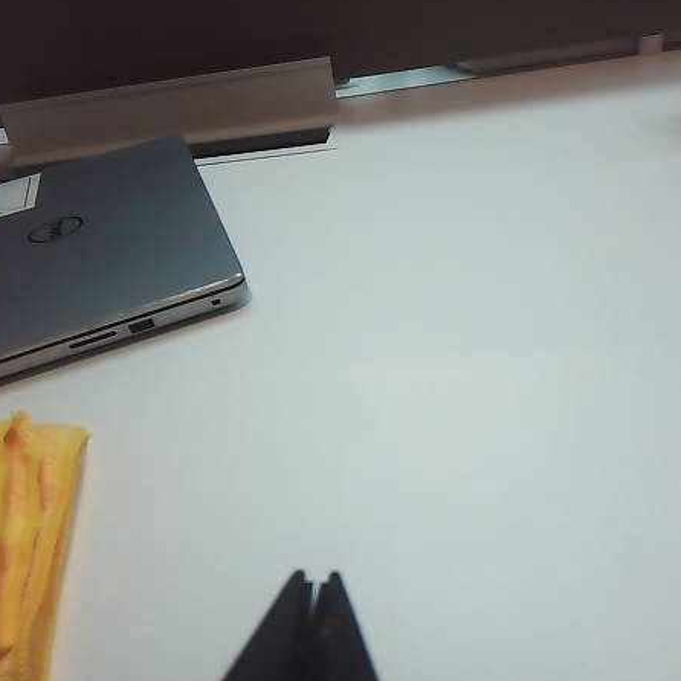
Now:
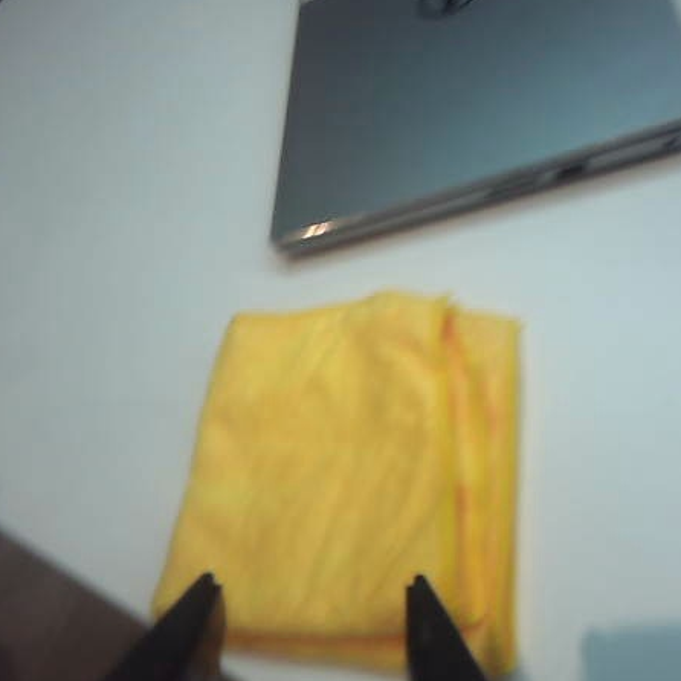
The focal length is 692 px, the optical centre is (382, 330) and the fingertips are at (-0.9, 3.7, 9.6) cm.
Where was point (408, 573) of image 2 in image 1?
out of view
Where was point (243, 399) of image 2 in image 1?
out of view
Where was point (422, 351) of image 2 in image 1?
out of view
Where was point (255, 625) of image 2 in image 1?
out of view
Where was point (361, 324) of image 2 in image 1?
out of view
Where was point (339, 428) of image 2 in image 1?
out of view
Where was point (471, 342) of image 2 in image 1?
[33, 442]
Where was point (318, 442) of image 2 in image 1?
out of view
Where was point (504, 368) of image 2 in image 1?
[63, 457]
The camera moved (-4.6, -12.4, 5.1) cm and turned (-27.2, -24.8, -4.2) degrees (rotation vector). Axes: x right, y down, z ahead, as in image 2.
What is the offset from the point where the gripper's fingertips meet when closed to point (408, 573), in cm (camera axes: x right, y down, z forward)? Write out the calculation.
Match in image 1: out of view, so can't triangulate
Depth by eye: about 24.4 cm
Right of the camera = (x - centre x) * depth / focal length = (408 - 382) * 24.4 / 692 = 0.9 cm
Down from the camera = (y - centre y) * depth / focal length = (573 - 330) * 24.4 / 692 = 8.6 cm
From the fingertips = (right, down, depth) - fingertips = (0.9, 8.6, 24.4) - (-0.9, 3.7, 9.6) = (1.8, 4.9, 14.8) cm
Would the fingertips close on that exact spot? no
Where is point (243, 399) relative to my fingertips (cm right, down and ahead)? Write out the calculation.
Match in image 1: out of view, so can't triangulate
Depth by eye: about 33.0 cm
Right of the camera = (x - centre x) * depth / focal length = (243 - 382) * 33.0 / 692 = -6.6 cm
Down from the camera = (y - centre y) * depth / focal length = (399 - 330) * 33.0 / 692 = 3.3 cm
From the fingertips = (right, down, depth) - fingertips = (-6.6, 3.3, 33.0) - (-0.9, 3.7, 9.6) = (-5.7, -0.4, 23.4) cm
Would the fingertips close on that exact spot? no
